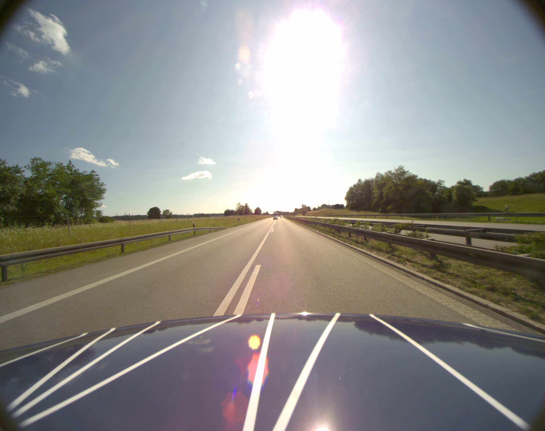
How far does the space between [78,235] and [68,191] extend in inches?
1239

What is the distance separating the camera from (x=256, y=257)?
7.69 metres

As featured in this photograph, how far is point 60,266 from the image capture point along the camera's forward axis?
8.25m

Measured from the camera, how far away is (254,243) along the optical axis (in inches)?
451

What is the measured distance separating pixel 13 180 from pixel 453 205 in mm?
123597

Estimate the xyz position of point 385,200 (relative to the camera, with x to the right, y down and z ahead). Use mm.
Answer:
(40245, -6317, 68960)

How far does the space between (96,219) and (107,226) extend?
126 ft

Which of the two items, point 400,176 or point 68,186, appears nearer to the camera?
point 68,186

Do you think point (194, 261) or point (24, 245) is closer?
point (194, 261)

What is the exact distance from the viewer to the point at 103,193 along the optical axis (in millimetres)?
43033

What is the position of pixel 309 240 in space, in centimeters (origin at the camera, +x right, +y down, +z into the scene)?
(220, 141, 1182)

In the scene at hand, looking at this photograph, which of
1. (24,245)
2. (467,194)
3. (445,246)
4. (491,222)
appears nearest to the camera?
(445,246)

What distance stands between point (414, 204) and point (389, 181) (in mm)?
19437

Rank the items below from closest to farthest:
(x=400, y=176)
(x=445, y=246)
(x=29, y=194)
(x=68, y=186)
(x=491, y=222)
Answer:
(x=445, y=246)
(x=491, y=222)
(x=29, y=194)
(x=68, y=186)
(x=400, y=176)

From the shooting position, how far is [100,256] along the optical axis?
9.65 m

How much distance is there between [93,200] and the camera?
135 ft

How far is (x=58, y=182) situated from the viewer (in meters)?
33.1

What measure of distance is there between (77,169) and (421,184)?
306 ft

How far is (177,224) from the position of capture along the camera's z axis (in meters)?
24.3

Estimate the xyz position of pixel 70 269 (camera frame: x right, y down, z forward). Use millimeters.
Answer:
(-7385, 1878, 6974)

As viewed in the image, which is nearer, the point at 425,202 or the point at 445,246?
the point at 445,246

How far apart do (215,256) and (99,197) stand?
49541 millimetres

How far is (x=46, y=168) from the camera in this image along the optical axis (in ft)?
104
